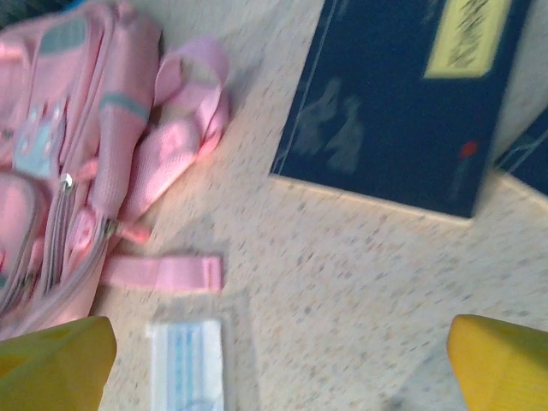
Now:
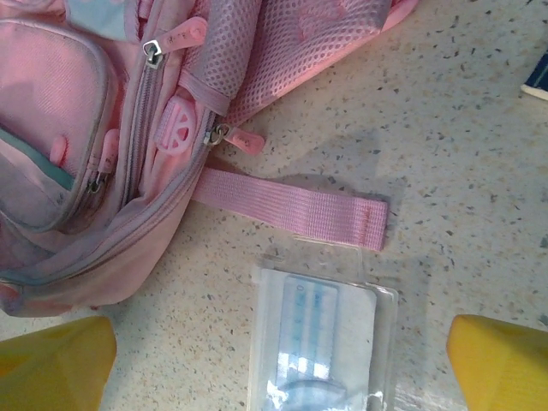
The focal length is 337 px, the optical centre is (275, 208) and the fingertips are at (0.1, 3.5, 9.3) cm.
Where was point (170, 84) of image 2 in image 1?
[80, 202]
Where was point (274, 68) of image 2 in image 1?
[145, 184]
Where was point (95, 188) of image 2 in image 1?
[24, 283]
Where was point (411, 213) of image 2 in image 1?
[234, 260]
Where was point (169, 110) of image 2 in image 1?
[78, 219]
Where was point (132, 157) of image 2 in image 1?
[53, 255]
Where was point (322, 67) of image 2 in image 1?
[171, 180]
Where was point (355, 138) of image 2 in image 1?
[200, 219]
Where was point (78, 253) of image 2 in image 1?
[7, 333]
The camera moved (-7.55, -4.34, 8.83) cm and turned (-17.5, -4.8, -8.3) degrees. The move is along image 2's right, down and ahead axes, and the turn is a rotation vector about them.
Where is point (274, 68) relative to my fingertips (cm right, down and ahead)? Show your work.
In image 1: (145, 184)
Lens distortion: small
With the camera's turn undone = (145, 184) rotated by (17.5, 4.8, 8.3) degrees = (180, 59)
Disparity in x = 180 - 274 = -94 px
Pixels from centre = 180 - 275 = -95 px
Depth = (focal length * move right - pixels from centre * move ahead) / disparity = (337 * (-7.55) - (-95) * 8.83) / (-94) = (-2544.35 - (-838.85)) / (-94) = -1705.5 / (-94) = 18.1 cm
Right of the camera = (x - centre x) * depth / focal length = (274 - 275) * 18.1 / 337 = -0.1 cm
Down from the camera = (y - centre y) * depth / focal length = (68 - 208) * 18.1 / 337 = -7.5 cm
Offset = (right, down, depth) - fingertips = (-0.1, -7.5, 18.1) - (0.1, 3.5, 9.3) = (-0.2, -11.0, 8.8) cm
Between the fingers? no
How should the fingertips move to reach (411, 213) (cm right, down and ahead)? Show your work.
In image 1: (234, 260)
Lens distortion: small
With the camera's turn undone = (234, 260) rotated by (17.5, 4.8, 8.3) degrees = (263, 152)
Disparity in x = 263 - 411 = -148 px
Pixels from centre = 263 - 275 = -12 px
Depth = (focal length * move right - pixels from centre * move ahead) / disparity = (337 * (-7.55) - (-12) * 8.83) / (-148) = (-2544.35 - (-105.96)) / (-148) = -2438.39 / (-148) = 16.5 cm
Right of the camera = (x - centre x) * depth / focal length = (411 - 275) * 16.5 / 337 = 6.7 cm
Down from the camera = (y - centre y) * depth / focal length = (213 - 208) * 16.5 / 337 = 0.2 cm
Offset = (right, down, depth) - fingertips = (6.7, 0.2, 16.5) - (0.1, 3.5, 9.3) = (6.6, -3.3, 7.2) cm
Between the fingers? no
